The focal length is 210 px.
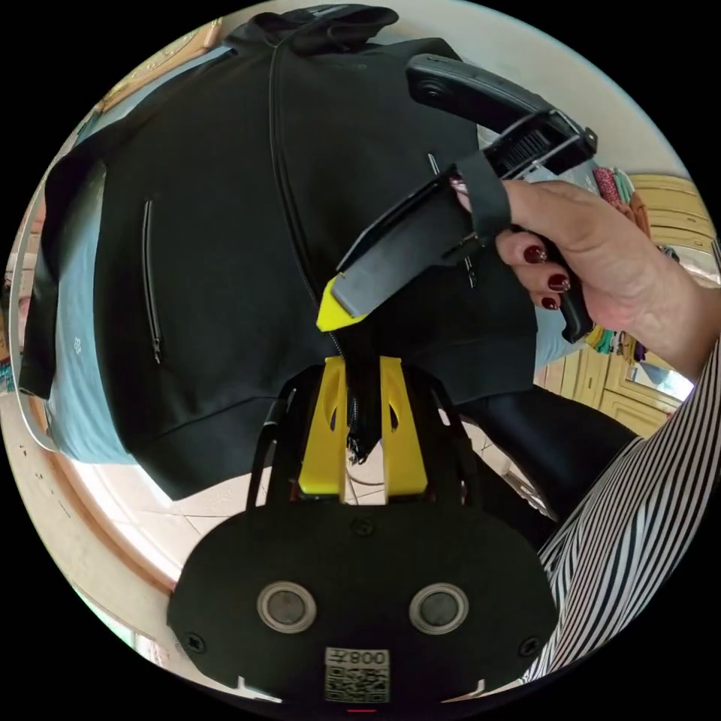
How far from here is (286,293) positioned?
0.559ft

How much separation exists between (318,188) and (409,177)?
99 millimetres

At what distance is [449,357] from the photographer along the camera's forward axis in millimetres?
219

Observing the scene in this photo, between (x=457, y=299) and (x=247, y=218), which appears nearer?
(x=247, y=218)

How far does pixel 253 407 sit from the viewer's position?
0.590 ft

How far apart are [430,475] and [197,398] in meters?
0.207

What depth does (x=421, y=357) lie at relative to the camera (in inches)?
8.28

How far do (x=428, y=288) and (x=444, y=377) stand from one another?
0.312 ft

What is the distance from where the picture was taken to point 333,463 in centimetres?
6.9

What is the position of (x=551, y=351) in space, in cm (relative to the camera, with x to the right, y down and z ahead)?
(35.1, -2.9, 30.1)

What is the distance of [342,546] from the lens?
0.042 metres

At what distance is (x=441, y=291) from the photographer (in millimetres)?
204

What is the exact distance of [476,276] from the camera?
0.210 meters

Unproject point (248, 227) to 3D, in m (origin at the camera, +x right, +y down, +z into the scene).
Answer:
(-0.101, -0.124, 0.150)

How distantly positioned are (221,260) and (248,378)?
0.359ft

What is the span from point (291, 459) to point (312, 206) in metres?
0.200

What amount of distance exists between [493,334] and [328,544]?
0.262m

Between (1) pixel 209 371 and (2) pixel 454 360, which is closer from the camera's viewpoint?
(1) pixel 209 371

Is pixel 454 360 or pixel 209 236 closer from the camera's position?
pixel 209 236

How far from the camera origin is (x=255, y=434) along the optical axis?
0.185 meters

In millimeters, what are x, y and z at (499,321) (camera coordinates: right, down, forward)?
(167, -56, 226)
